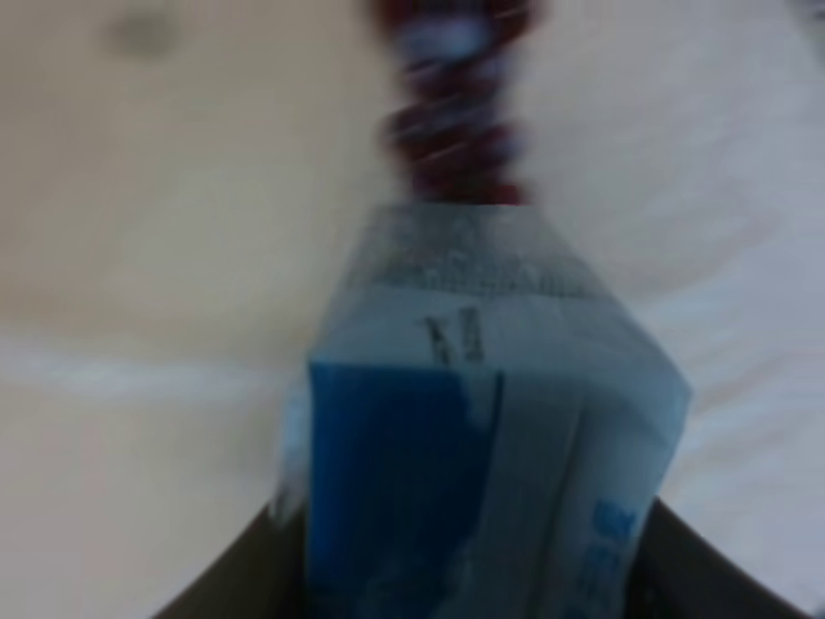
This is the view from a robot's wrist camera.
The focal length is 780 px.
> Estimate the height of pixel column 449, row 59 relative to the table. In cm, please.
about 4.8 centimetres
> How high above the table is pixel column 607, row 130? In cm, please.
about 0.0 centimetres
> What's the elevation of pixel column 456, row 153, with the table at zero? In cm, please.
about 2.9 centimetres
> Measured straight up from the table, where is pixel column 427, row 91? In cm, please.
about 3.5 centimetres
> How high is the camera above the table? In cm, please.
about 30.9 centimetres
